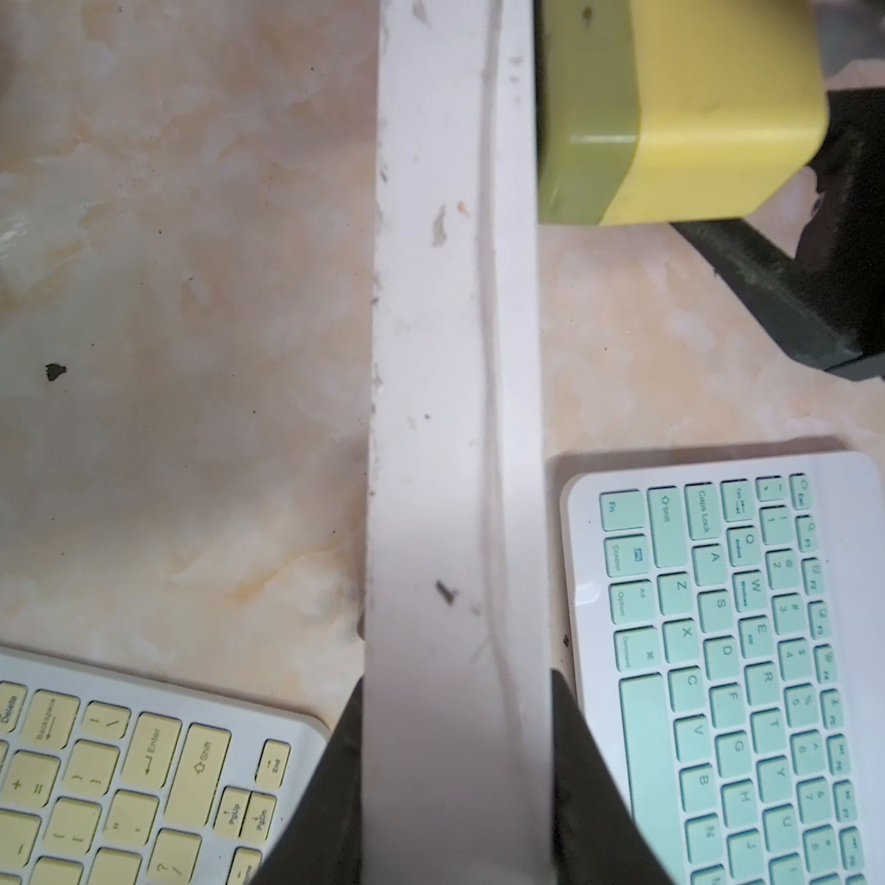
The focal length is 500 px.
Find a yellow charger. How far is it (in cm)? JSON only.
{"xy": [695, 115], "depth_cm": 7.3}
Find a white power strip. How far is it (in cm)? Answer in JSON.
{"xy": [450, 307], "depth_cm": 6.6}
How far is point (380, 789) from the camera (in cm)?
5.7
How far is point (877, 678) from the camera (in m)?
0.210
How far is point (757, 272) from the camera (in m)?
0.121
